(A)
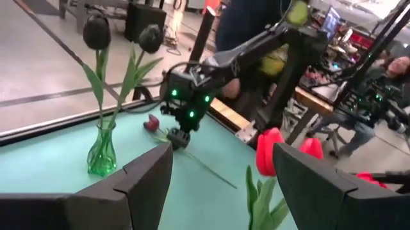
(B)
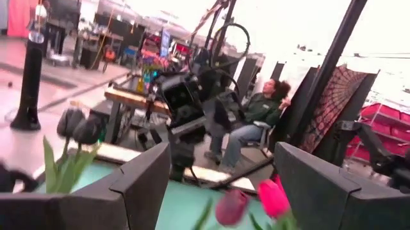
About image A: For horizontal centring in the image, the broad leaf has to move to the right.
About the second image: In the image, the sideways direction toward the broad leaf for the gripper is left.
